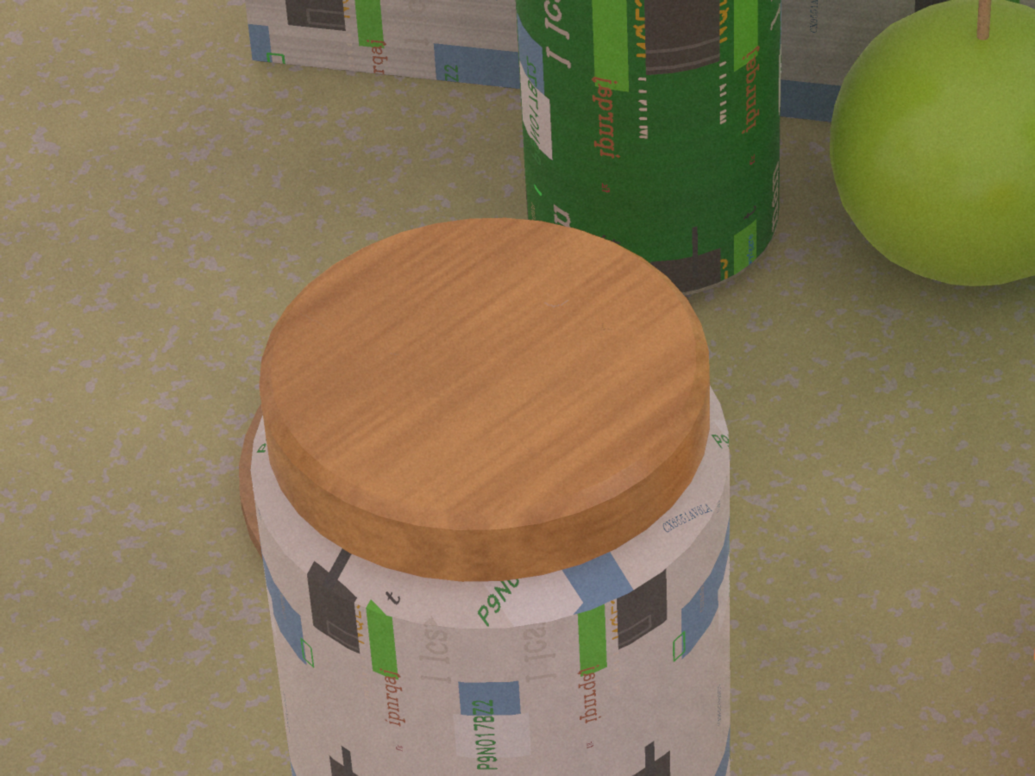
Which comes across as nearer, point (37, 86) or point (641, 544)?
point (641, 544)

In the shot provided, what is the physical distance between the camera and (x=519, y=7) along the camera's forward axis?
69.6 cm

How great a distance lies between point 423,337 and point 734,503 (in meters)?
0.16

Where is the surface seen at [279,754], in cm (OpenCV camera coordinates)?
(-4.4, 6.7, 64.5)

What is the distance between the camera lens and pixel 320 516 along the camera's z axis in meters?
0.52

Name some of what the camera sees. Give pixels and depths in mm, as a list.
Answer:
- jar (496, 512): 511 mm

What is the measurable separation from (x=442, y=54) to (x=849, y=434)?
14.2 centimetres

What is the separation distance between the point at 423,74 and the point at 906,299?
127mm

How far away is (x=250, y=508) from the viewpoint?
0.69 meters

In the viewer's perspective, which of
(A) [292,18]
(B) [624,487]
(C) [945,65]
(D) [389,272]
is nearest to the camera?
(B) [624,487]

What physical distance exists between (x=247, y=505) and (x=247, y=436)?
1.9 cm

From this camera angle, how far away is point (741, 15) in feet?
2.23

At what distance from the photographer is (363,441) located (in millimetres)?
522

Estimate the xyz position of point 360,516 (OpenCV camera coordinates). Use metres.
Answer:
(-0.023, 0.019, 0.516)

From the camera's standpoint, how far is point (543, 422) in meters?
0.52

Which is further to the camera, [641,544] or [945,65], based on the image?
[945,65]

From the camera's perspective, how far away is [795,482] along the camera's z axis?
689mm

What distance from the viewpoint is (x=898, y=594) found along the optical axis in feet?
2.19
